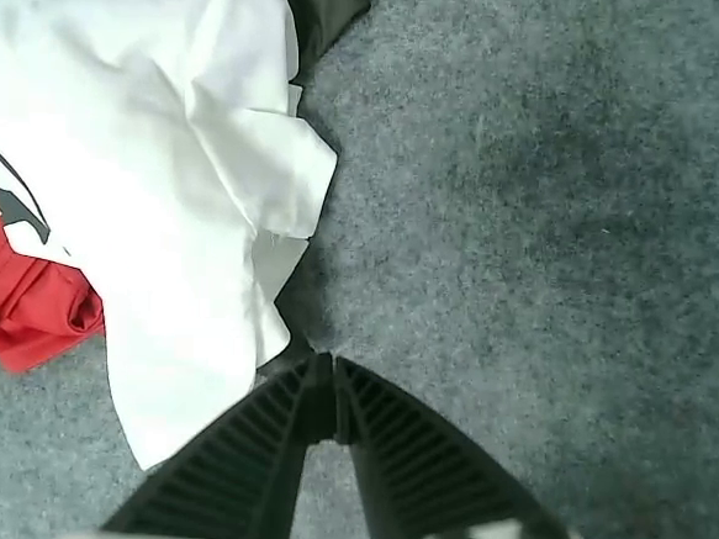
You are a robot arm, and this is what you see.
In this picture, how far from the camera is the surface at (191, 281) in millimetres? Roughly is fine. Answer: 215
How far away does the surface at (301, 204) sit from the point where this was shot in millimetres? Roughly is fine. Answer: 251
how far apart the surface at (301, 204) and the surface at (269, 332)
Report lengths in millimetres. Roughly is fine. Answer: 63
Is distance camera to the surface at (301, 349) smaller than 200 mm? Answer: No.
